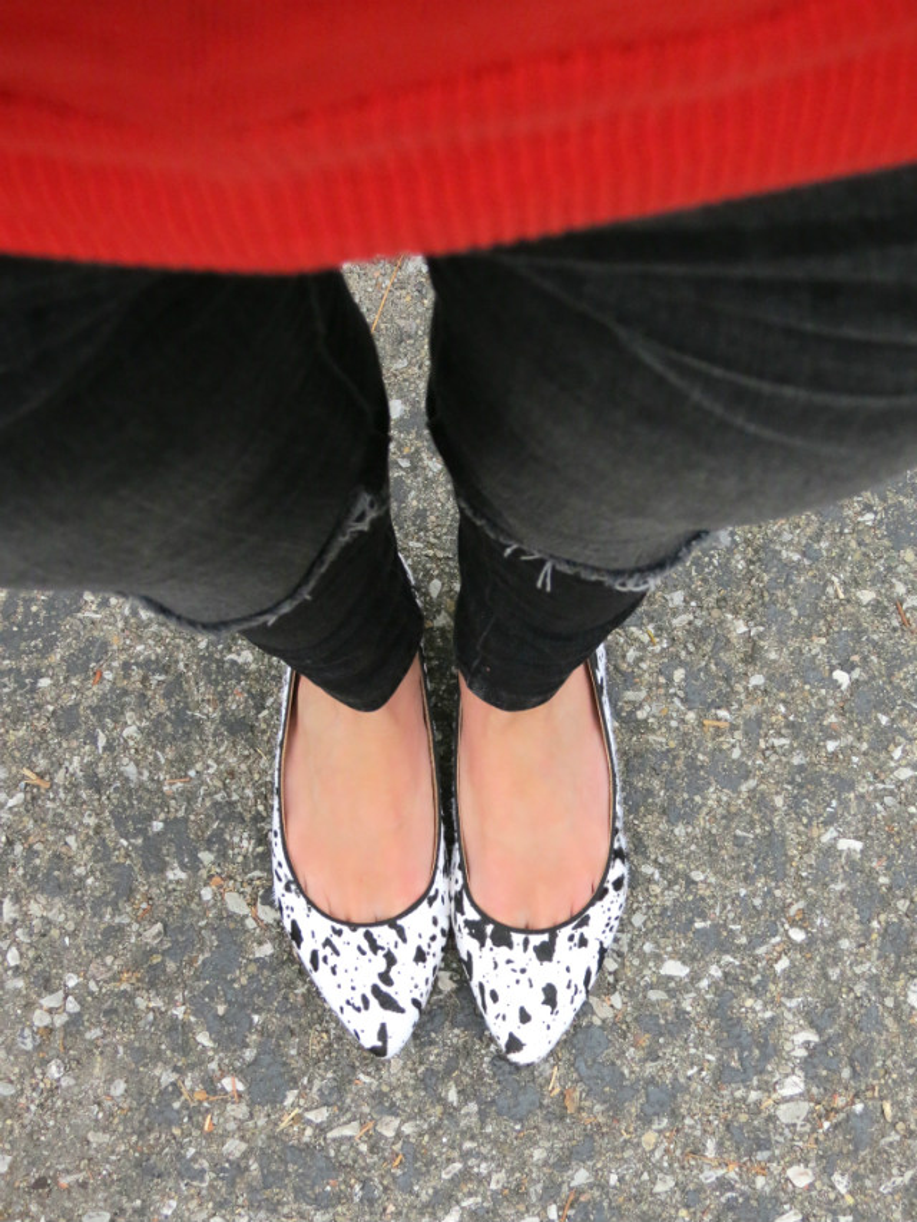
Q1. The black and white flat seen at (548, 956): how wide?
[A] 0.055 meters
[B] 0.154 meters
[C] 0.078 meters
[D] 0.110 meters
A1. C

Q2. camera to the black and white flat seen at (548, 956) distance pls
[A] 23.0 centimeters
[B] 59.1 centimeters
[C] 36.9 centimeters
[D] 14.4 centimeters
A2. B

